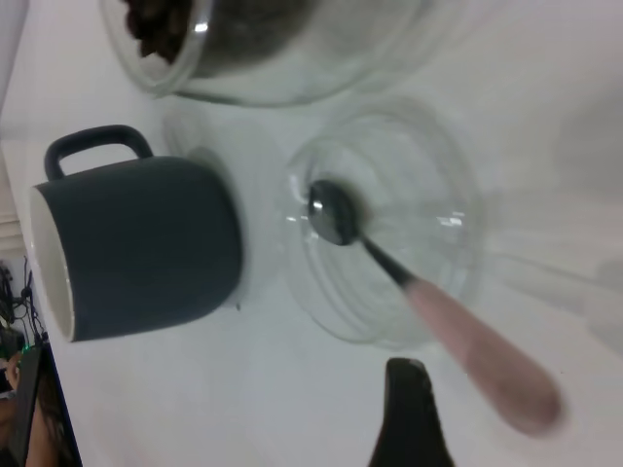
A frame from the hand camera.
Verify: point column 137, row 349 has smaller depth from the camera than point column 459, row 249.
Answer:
no
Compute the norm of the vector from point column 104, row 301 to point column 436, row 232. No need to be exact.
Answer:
157 mm
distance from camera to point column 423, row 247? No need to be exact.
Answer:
205 mm
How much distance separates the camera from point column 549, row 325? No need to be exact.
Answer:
171 mm
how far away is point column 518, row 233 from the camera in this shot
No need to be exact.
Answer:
173 mm
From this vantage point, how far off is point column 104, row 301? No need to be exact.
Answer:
272 mm
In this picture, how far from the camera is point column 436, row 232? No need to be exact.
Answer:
199 mm
